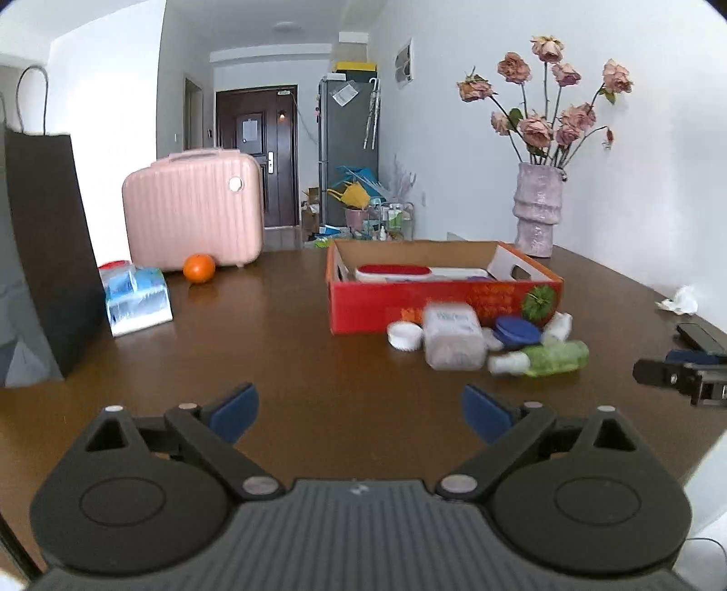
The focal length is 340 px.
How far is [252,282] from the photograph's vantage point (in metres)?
0.599

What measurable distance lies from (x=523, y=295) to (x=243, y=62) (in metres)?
5.027

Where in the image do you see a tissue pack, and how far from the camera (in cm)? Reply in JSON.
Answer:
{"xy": [136, 298], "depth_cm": 41.1}

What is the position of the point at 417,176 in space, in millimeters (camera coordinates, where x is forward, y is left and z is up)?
(2190, -382, 862)

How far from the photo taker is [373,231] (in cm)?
250.5

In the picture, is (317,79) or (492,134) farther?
(317,79)

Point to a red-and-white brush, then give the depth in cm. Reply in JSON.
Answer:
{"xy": [395, 272], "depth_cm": 56.4}

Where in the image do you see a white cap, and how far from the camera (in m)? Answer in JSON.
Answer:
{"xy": [403, 336], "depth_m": 0.391}

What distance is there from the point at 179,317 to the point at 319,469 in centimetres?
35.2

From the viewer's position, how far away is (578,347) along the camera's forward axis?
0.331m

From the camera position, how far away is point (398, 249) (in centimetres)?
60.9

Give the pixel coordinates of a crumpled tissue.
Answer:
(679, 300)

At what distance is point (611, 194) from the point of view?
0.701m

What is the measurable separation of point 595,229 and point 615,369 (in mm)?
647

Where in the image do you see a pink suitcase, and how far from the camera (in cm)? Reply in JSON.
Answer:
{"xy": [193, 209], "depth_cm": 59.7}

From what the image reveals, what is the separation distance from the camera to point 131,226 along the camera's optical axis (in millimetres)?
568

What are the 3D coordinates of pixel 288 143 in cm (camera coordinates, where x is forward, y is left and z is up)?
(438.8, 104.2, 227.0)

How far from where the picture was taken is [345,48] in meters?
3.044

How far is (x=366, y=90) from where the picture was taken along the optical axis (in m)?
2.772

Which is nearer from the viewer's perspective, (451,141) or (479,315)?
(479,315)

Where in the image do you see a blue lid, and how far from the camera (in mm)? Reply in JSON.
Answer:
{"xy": [518, 330], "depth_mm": 389}

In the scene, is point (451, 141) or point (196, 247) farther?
point (451, 141)

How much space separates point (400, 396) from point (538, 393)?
147 mm
